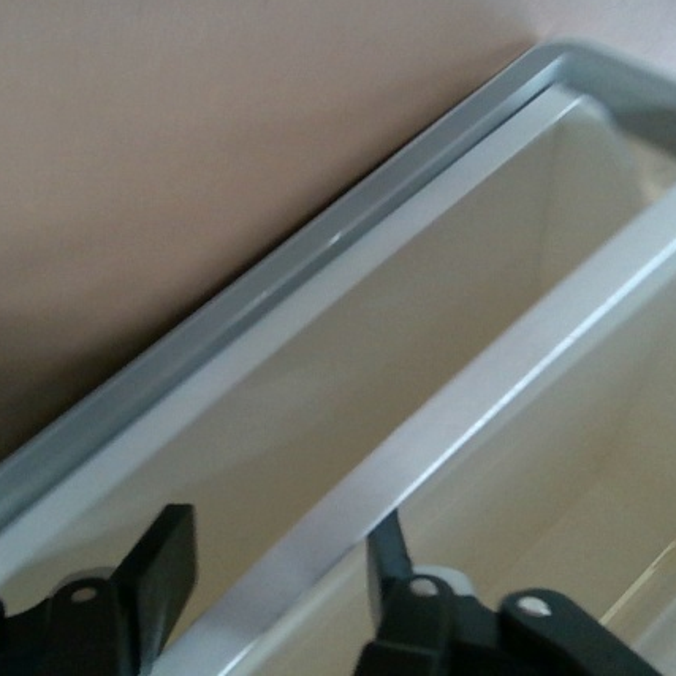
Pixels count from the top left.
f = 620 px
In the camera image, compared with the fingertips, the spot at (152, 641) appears lower.
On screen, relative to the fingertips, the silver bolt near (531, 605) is lower.
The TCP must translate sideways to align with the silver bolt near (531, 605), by 4.8 centimeters right.
